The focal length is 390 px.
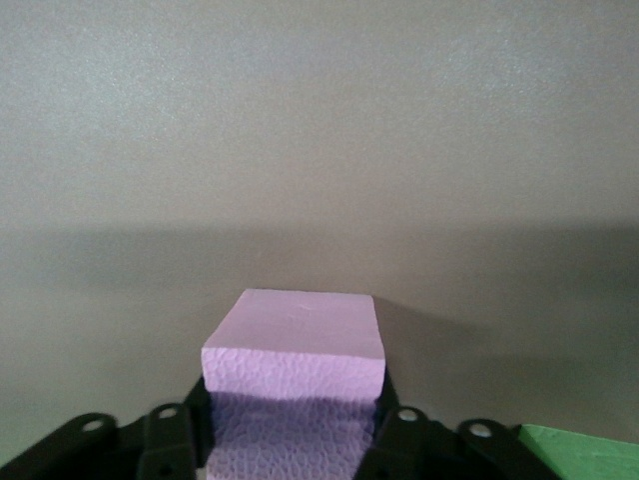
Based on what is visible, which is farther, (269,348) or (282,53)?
(282,53)

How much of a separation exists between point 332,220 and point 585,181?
0.106 meters

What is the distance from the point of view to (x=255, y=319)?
0.148m

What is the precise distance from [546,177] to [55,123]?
8.57 inches

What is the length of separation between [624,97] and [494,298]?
0.094 m

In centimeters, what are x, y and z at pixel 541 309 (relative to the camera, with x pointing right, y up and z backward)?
(9.7, -2.9, -17.1)

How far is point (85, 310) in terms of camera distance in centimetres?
19.4

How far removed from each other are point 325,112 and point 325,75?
0.015 meters

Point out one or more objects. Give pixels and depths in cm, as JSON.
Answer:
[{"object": "pink cube", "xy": [295, 365], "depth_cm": 12.2}]

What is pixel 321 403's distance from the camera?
125 mm

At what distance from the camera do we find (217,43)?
161 millimetres

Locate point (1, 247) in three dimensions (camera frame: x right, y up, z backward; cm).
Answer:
(-16.1, -0.2, -19.2)

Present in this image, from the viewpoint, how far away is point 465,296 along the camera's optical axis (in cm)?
17.3

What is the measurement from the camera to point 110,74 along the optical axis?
168 mm

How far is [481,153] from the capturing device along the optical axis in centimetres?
16.0

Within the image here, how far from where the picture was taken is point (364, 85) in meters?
0.159

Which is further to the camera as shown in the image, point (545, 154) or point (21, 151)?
point (21, 151)

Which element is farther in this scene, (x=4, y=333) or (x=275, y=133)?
(x=4, y=333)
